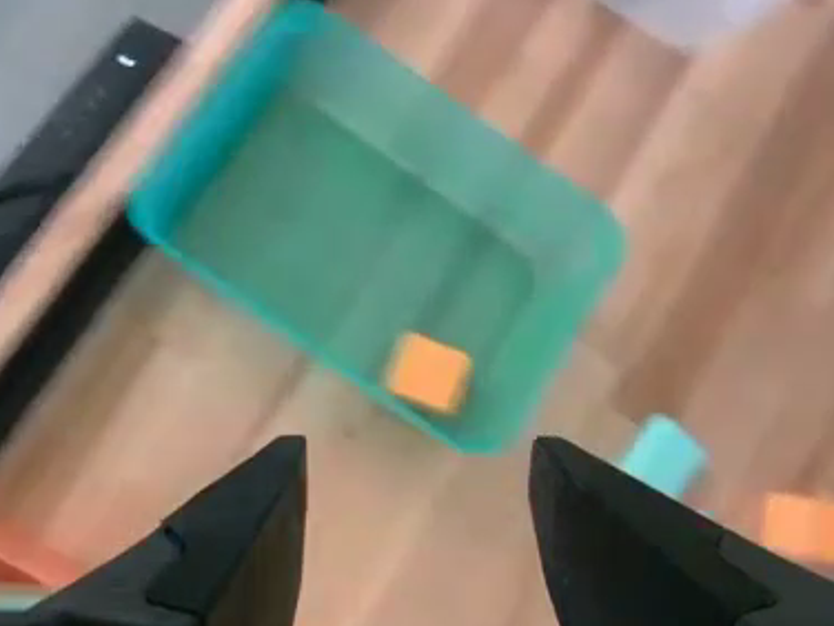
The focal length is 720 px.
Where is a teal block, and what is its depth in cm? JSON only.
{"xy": [666, 456], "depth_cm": 35.9}
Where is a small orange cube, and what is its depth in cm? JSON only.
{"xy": [431, 367], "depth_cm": 33.3}
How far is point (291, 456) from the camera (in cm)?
9.6
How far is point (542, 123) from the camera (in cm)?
38.9
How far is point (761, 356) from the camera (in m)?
0.392
